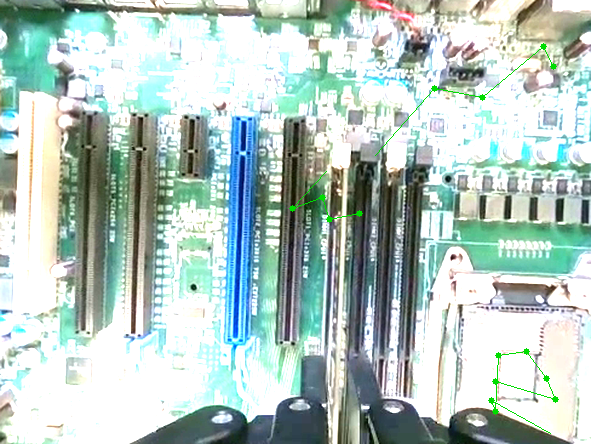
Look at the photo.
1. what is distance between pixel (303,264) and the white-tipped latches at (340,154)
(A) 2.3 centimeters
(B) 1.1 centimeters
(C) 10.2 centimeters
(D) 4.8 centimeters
(D) 4.8 centimeters
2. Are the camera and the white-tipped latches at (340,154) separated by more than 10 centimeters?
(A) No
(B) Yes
(B) Yes
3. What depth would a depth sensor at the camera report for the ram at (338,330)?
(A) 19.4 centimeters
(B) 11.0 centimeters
(A) 19.4 centimeters
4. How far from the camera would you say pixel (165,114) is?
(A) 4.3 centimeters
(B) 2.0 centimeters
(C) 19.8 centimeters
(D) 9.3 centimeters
(C) 19.8 centimeters
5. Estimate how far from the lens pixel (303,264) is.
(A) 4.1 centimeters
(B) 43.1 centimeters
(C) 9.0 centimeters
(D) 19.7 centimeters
(D) 19.7 centimeters
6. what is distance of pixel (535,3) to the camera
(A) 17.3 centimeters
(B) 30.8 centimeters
(A) 17.3 centimeters
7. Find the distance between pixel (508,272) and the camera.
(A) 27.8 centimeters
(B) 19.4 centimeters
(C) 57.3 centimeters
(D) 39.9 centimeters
(B) 19.4 centimeters
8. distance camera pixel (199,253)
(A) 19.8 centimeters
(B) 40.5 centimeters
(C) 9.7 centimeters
(A) 19.8 centimeters
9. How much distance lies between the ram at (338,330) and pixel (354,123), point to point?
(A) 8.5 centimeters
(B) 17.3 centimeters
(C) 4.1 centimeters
(A) 8.5 centimeters
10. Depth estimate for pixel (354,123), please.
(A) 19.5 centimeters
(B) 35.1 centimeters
(A) 19.5 centimeters
